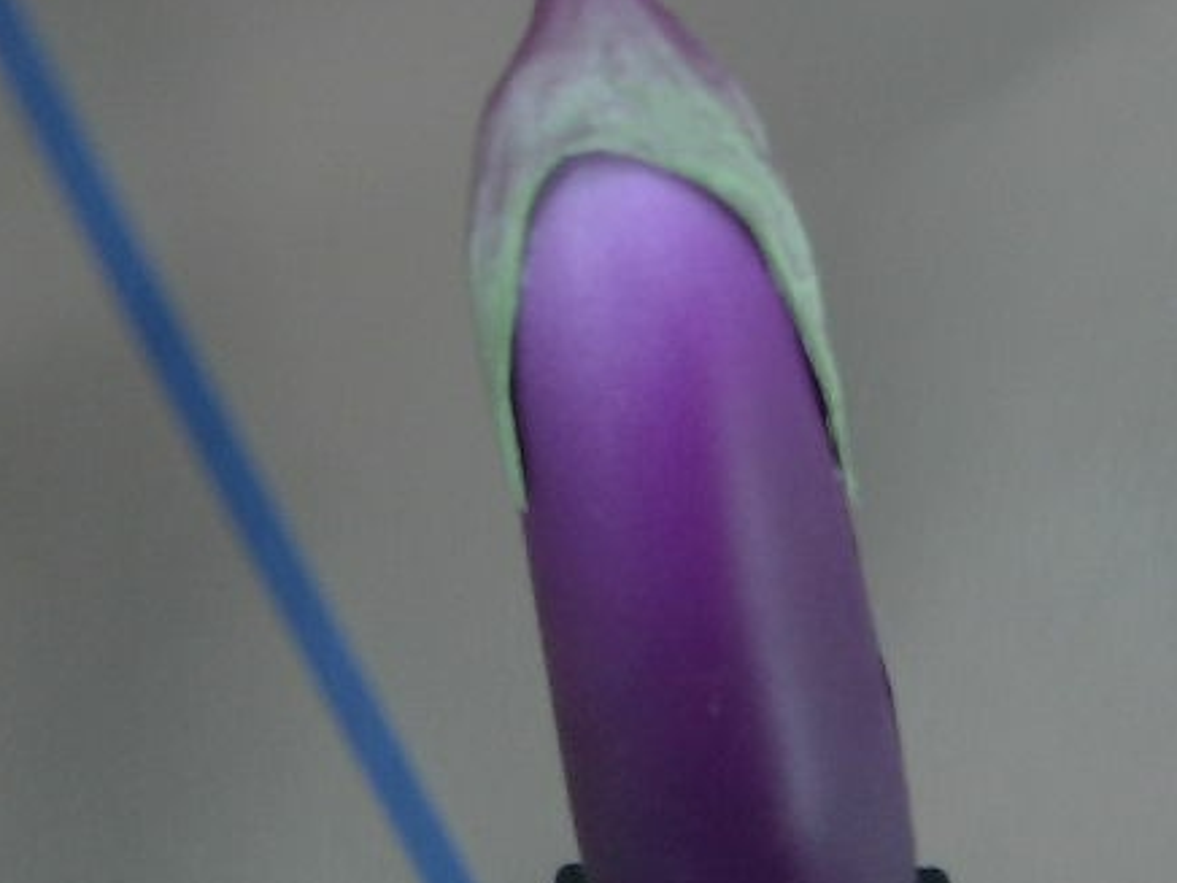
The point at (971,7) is 0.0cm above the work surface.
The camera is 27.7cm above the work surface.
